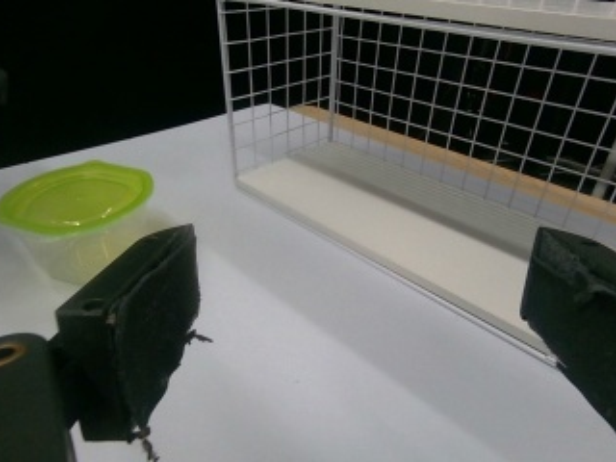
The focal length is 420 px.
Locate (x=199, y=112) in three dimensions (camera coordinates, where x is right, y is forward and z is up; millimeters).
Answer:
(-231, 895, 252)

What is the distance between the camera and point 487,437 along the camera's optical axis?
0.23 meters

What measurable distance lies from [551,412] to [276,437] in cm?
16.0

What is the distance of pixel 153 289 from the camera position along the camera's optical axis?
2.99 inches

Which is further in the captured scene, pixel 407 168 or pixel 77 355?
pixel 407 168

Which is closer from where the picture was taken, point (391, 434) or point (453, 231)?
point (391, 434)

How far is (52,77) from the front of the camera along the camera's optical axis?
68.0cm

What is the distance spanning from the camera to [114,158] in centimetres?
52.0

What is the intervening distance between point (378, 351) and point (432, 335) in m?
0.04

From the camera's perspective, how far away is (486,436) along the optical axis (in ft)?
0.74

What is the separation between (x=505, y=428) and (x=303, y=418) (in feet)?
0.37

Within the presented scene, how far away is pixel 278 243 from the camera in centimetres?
37.7

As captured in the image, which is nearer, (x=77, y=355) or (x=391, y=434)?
(x=77, y=355)

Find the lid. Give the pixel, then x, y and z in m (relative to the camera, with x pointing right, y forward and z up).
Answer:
(76,197), at (-0.174, 0.317, 0.025)

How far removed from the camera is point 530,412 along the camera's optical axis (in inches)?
9.38

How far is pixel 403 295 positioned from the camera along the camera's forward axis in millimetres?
321

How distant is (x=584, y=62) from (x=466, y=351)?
32.1 cm

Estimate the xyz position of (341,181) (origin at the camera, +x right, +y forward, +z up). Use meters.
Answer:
(0.036, 0.448, 0.053)
